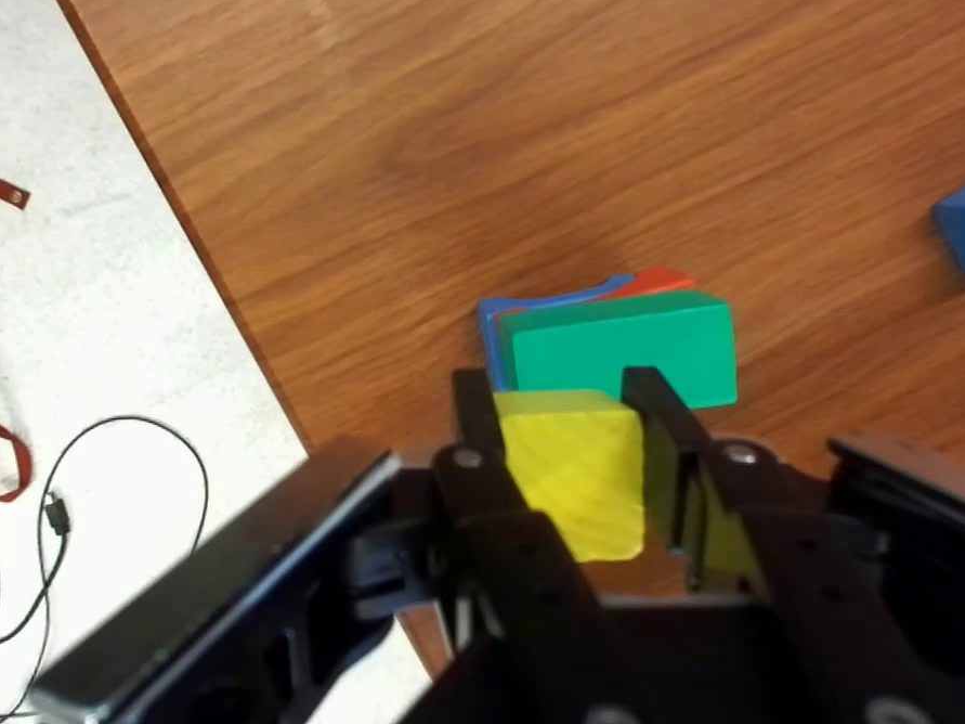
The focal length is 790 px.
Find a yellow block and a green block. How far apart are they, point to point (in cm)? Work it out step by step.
Yellow block: pixel (574, 432), depth ≈ 15.7 cm
Green block: pixel (569, 346), depth ≈ 21.3 cm
Gap in the image plane ≈ 1.9 cm
Depth gap = 21.3 − 15.7 = 5.6 cm
Straight-line distance = √(gap in the image plane² + depth gap²) = √(1.9² + 5.6²) = 5.9 cm
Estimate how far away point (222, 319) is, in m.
1.043
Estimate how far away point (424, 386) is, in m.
0.308
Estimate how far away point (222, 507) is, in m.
1.101
